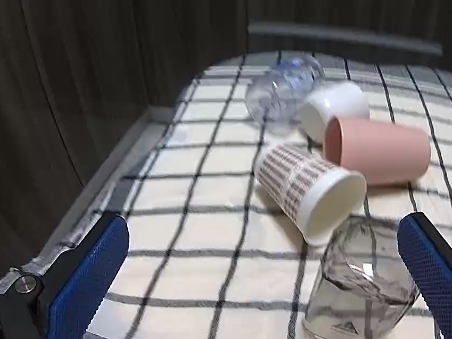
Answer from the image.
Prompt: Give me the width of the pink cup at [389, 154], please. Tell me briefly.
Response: The pink cup at [389, 154]: about 6.5 centimeters.

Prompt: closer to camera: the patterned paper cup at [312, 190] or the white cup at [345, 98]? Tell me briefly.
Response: Closer: the patterned paper cup

